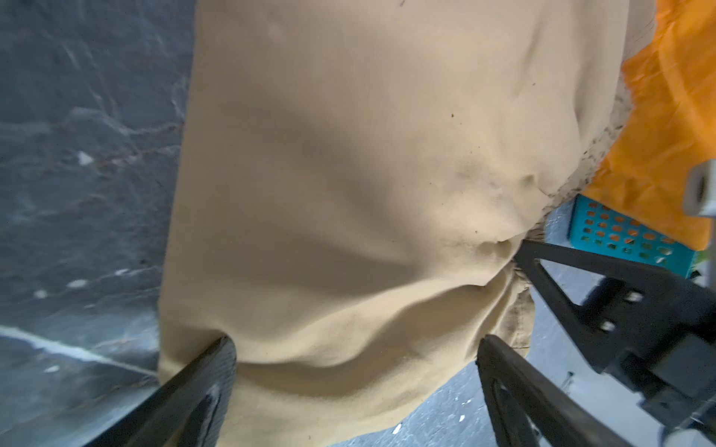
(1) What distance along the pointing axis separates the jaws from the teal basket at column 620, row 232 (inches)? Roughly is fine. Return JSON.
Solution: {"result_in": 7}
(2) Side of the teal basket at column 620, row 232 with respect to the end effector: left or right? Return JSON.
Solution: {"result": "right"}
